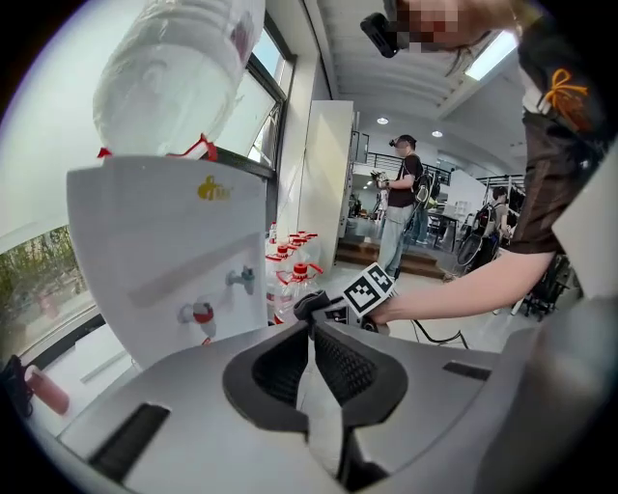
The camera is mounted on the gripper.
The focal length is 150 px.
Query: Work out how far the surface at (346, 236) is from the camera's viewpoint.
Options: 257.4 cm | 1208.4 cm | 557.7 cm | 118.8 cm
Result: 257.4 cm
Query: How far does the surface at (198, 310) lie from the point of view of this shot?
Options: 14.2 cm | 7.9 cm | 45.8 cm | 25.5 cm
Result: 14.2 cm
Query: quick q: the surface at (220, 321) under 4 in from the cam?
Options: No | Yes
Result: No
